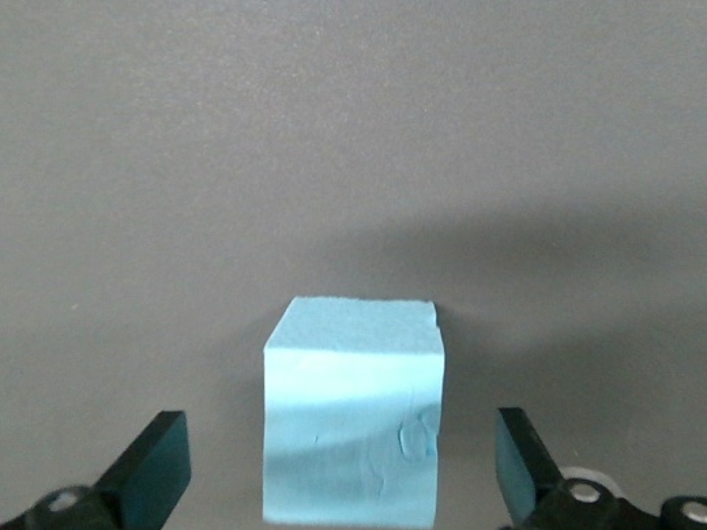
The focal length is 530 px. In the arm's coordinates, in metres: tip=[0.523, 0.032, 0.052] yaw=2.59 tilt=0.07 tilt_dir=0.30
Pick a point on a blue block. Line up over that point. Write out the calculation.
Blue block: at (356, 413)
Spot straight below the gripper: (344, 443)
Offset right in the picture ≈ 0.003 m
Offset up in the picture ≈ 0.012 m
Picture right, in the arm's axes = (cos(yaw), sin(yaw)) = (cos(2.59), sin(2.59)) = (-0.852, 0.524)
Picture up, in the arm's axes = (-sin(yaw), cos(yaw)) = (-0.524, -0.852)
Move = offset right × picture right + offset up × picture up = 0.003 × (-0.852, 0.524) + 0.012 × (-0.524, -0.852) = (-0.009, -0.009) m
Goal = tip + move = (0.523, 0.032) + (-0.009, -0.009) = (0.514, 0.023) m
Length of the move = √((-0.009)² + (-0.009)²) = 0.013 m
Lined up to begin with (within 0.02 m)? 0.013 < 0.02, so yes
